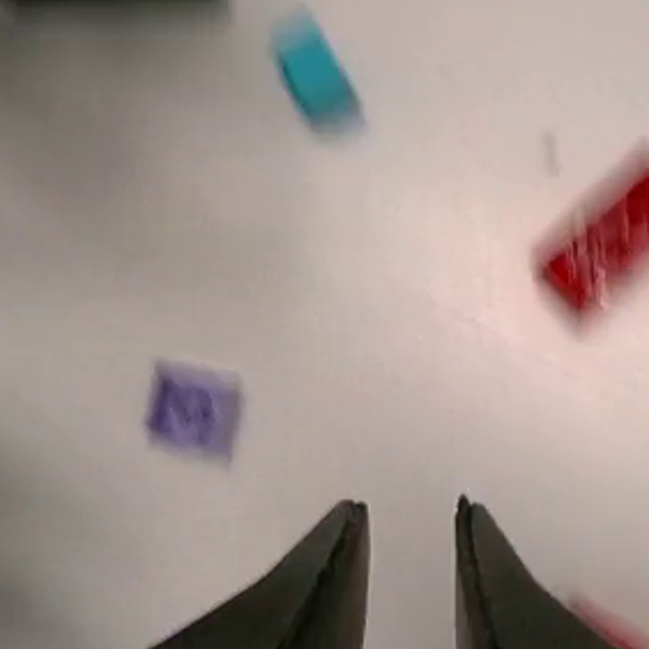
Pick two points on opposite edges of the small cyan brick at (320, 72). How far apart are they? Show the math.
Physical size ≈ 2.4 cm
Endpoints: (289, 90), (339, 62)
Size in pixels = √((339 - 289)² + (90 - 62)²) = 57 px
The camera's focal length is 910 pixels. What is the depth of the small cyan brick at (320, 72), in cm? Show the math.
Depth = focal length · physical size / size in pixels = 910 · 2.4 / 57 = 38.3 cm
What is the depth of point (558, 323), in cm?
39.4
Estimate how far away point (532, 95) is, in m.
0.40
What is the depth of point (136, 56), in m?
0.42
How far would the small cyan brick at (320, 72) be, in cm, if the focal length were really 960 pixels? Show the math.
Depth = focal length · physical size / size in pixels = 960 · 2.4 / 57 = 40.4 cm
